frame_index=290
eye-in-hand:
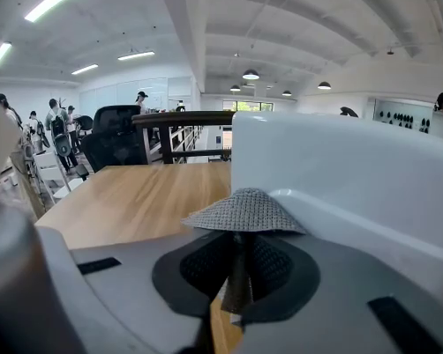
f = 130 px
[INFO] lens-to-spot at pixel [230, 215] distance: 10 cm.
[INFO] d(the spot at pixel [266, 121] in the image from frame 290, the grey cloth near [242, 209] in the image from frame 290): 6 cm.
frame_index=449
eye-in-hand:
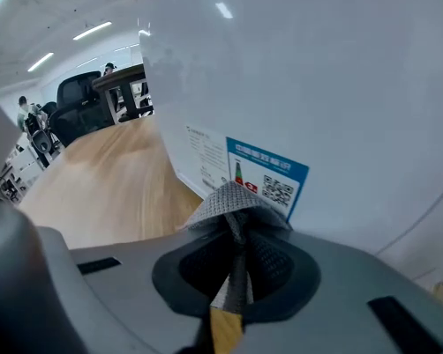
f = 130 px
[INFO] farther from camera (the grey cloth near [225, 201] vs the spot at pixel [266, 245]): The grey cloth near [225, 201].
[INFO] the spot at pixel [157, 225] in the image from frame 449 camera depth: 18 cm.
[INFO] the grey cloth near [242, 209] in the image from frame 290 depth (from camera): 10 cm.
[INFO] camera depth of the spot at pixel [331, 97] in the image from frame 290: 383 cm.
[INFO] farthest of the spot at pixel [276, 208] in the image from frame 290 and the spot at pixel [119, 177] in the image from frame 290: The spot at pixel [119, 177] in the image from frame 290.
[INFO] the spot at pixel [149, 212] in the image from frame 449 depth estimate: 20 cm.
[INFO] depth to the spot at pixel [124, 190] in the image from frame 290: 47 cm.
